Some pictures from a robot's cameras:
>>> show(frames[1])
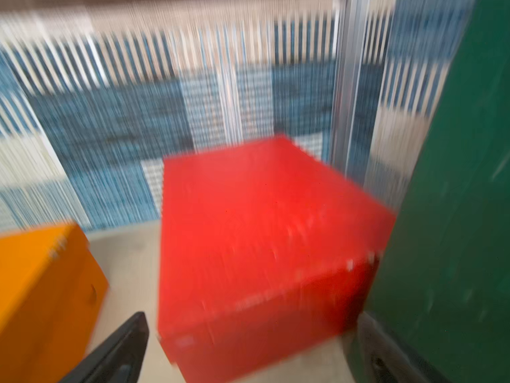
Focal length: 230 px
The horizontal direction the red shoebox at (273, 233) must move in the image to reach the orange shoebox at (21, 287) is left.
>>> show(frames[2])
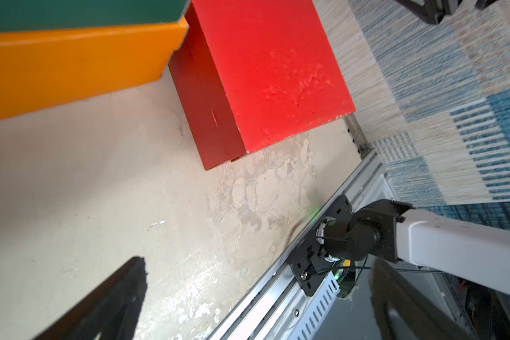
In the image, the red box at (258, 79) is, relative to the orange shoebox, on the right.
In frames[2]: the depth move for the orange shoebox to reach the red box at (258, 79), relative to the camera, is farther
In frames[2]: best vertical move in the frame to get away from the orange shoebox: down
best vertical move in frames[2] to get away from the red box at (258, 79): down
